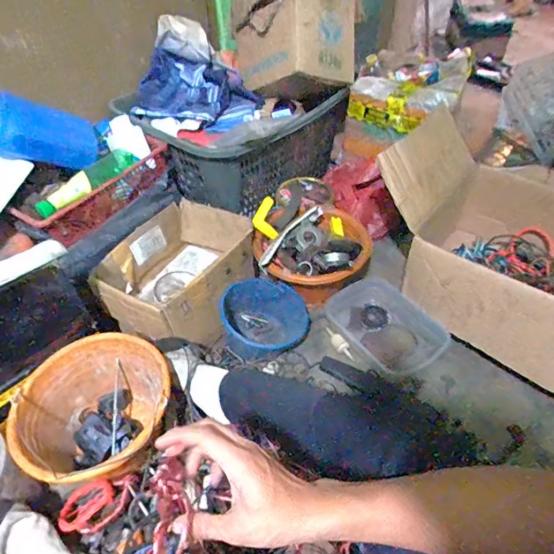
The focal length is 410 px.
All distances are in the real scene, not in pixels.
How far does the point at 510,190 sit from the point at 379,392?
2.046 ft

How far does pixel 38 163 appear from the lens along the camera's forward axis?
842mm

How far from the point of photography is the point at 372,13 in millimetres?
1448

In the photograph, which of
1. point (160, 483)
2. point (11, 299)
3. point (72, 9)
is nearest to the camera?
point (160, 483)

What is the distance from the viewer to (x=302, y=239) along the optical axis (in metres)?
0.917

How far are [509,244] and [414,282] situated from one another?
0.310m

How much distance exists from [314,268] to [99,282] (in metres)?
0.436

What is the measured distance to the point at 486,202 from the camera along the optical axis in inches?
43.04

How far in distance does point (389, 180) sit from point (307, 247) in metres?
0.220

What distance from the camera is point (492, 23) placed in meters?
2.013

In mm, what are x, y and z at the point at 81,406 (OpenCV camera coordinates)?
(-378, 251, 802)

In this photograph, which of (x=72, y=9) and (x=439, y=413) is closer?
(x=439, y=413)

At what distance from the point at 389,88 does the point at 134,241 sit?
2.431 ft

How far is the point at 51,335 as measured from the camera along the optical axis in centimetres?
73.6

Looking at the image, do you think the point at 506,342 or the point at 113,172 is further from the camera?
the point at 113,172

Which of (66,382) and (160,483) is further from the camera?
(66,382)

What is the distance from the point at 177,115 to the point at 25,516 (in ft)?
2.801

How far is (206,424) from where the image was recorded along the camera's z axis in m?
0.390

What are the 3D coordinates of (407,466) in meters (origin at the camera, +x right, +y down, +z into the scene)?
(0.238, 0.347, 0.755)

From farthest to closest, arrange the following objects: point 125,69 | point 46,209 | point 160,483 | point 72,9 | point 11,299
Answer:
point 125,69, point 72,9, point 46,209, point 11,299, point 160,483

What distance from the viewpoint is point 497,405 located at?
815mm

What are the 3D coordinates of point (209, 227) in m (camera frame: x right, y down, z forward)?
(-0.157, -0.114, 0.964)

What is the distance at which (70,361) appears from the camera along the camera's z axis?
0.763 m
